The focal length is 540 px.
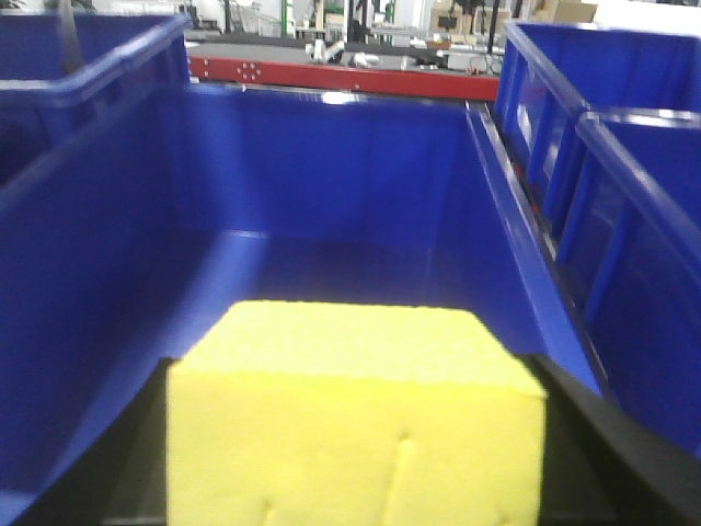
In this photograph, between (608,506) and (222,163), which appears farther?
(222,163)

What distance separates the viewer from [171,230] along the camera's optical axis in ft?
2.02

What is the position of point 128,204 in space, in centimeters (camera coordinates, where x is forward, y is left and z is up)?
(51.5, 20.9, 3.9)

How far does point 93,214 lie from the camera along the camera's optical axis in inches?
18.00

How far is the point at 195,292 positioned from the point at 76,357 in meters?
0.13

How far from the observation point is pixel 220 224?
638 millimetres

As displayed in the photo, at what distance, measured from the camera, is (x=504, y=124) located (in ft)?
3.11

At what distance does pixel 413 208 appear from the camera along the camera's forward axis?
61.4cm

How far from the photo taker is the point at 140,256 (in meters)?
0.55

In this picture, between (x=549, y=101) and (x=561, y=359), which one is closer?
(x=561, y=359)

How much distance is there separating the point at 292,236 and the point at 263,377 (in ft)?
1.88

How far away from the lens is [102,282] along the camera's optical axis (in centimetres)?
47.5

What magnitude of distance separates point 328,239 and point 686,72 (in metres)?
0.79

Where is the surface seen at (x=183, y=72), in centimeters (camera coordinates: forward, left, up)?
(72.8, 22.2, 23.0)

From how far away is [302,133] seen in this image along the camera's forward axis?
1.902 ft

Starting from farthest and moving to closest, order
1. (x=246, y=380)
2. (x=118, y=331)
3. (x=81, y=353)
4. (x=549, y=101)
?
(x=549, y=101) > (x=118, y=331) > (x=81, y=353) > (x=246, y=380)

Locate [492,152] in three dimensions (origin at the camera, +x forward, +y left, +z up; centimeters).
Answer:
(48.1, -12.6, 8.2)

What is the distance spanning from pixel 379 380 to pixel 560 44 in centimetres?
107.1

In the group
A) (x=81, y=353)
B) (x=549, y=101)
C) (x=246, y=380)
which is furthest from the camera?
(x=549, y=101)

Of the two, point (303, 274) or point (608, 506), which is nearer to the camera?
point (608, 506)

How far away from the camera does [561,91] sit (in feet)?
2.15

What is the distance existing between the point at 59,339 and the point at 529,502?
42.0cm

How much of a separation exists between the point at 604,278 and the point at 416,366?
1.547 ft
